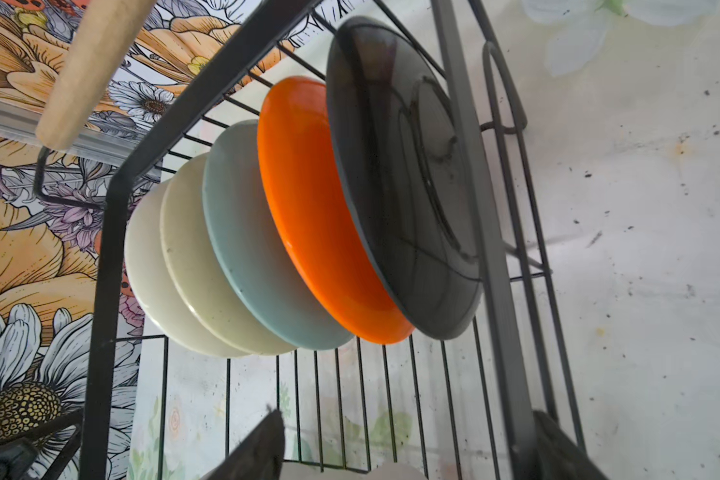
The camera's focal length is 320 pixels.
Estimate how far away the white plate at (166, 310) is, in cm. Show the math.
Actual size: about 10.4 cm
Opposite edges: (135, 207), (204, 353)
Size in pixels = sqrt((204 - 135)^2 + (353 - 207)^2) = 161 px
Distance from the camera = focal length * actual size / size in pixels = 320 * 10.4 / 161 = 20.7 cm
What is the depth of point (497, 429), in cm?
21.3
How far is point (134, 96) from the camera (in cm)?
51.7
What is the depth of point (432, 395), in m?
0.244
